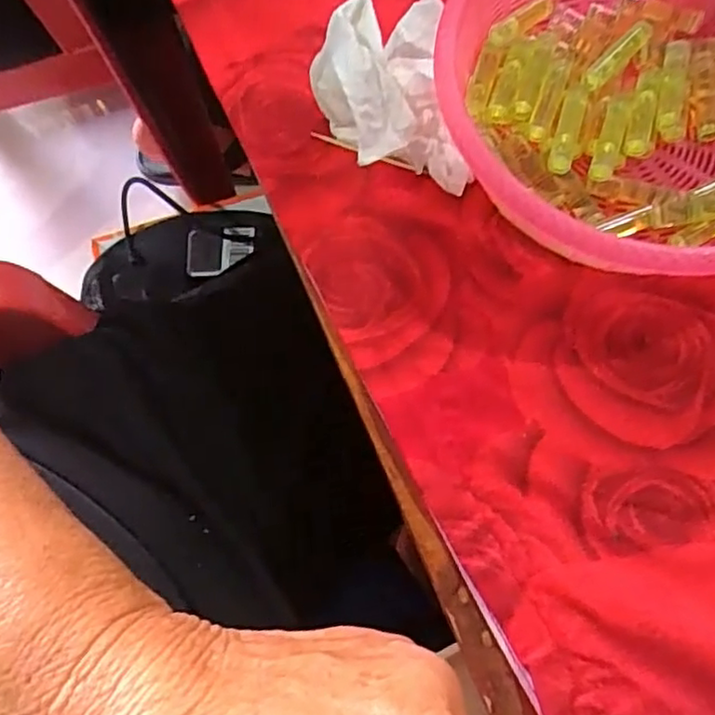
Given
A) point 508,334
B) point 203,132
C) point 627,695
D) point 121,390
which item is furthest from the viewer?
point 203,132

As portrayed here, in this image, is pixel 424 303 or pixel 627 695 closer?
pixel 627 695

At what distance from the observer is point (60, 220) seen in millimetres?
898

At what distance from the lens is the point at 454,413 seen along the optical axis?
0.845 feet

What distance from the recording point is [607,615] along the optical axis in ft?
0.774

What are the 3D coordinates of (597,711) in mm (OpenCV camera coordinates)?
(84, 124, 228)

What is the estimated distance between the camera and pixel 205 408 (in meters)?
0.330

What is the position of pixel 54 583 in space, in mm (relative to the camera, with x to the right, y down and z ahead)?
(-72, 53, 154)

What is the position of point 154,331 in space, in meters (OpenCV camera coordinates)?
(-0.110, -0.014, 0.351)

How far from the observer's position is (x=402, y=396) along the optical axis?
26.1cm

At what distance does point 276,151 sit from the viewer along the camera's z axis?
0.289 m

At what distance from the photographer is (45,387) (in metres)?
0.324

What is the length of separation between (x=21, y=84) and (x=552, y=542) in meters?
0.547

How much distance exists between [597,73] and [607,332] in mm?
118

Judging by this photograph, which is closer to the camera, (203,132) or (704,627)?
(704,627)

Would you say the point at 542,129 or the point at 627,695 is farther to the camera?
the point at 542,129

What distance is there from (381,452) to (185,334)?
14.6cm

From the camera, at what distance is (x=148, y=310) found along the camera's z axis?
1.186 feet

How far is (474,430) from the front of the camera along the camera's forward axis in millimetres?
256

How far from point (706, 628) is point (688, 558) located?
24 mm

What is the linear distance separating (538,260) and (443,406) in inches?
2.90

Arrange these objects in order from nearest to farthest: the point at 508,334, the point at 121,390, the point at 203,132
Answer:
the point at 508,334, the point at 121,390, the point at 203,132

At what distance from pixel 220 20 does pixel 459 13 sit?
0.122 metres
